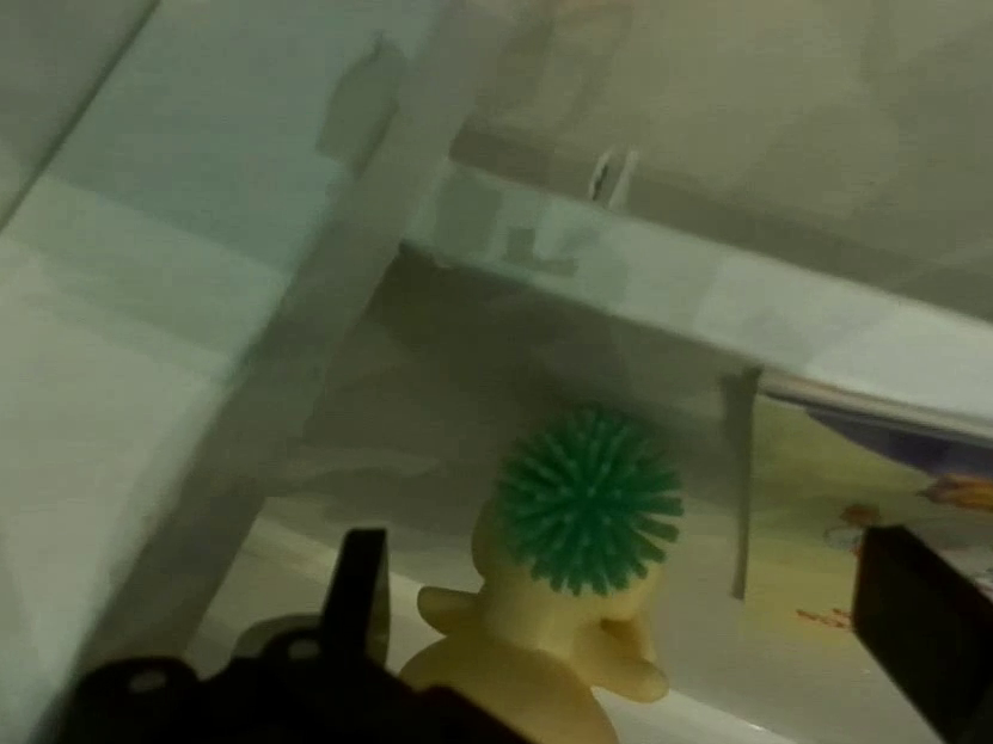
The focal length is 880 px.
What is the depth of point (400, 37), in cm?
13.3
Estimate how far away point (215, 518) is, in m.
0.120
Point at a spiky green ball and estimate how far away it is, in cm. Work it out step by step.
Position in the image: (588, 503)
Opposite edges: (513, 556), (660, 455)
Apparent size = √((660 − 513)² + (556 − 455)²) = 178 px
True size ≈ 3.8 cm
Distance = focal length × true size ÷ apparent size = 880 × 3.8 ÷ 178 = 18.8 cm
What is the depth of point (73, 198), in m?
0.123
